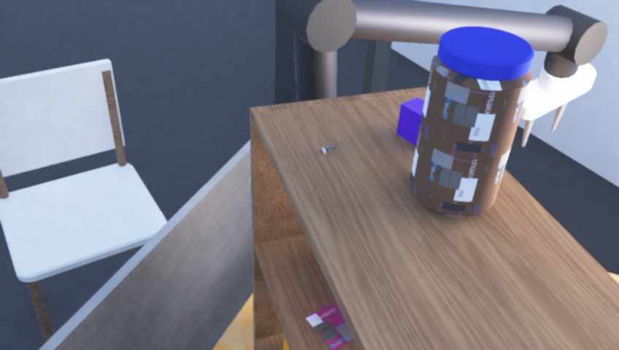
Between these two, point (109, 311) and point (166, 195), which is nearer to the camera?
point (109, 311)

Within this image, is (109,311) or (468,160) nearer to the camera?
(468,160)

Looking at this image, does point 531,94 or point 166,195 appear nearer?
point 531,94

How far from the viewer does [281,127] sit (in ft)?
2.000

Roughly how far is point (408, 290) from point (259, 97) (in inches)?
119.90

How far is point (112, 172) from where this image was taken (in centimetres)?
199.5

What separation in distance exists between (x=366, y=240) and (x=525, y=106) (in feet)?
1.983

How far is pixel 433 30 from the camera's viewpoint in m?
0.743

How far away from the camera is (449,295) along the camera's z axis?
0.431 meters

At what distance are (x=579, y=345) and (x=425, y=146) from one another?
0.609 feet

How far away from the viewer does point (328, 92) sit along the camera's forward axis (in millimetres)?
737

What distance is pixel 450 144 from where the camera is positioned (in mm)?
460

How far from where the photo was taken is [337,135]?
0.602m

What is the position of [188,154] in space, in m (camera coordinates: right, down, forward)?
(-0.603, -0.104, 2.906)

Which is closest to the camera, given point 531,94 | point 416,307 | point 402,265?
point 416,307

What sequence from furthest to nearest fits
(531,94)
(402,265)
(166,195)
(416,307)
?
(166,195) > (531,94) > (402,265) > (416,307)

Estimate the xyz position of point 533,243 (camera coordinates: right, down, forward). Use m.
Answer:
(0.185, 0.056, 0.482)

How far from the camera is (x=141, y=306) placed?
109.0cm

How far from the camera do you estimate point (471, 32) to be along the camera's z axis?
459mm

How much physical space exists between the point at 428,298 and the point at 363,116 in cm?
26.1

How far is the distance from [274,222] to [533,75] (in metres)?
2.732

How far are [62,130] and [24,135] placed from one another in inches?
4.35

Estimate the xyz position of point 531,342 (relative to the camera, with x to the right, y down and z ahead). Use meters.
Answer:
(0.153, 0.115, 0.400)
